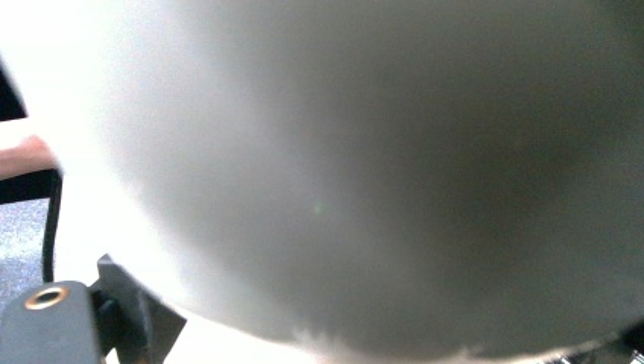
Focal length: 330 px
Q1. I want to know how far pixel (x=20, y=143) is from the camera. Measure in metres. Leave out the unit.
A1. 0.293

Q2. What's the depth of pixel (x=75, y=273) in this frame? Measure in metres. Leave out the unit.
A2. 0.220

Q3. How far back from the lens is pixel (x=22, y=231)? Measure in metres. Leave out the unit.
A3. 1.208

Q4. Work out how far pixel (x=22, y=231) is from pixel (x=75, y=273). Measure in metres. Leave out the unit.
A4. 1.367

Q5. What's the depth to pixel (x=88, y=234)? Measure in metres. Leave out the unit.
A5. 0.253

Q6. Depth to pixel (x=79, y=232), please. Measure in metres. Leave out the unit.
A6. 0.254

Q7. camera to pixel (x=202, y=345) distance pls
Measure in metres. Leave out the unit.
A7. 0.178

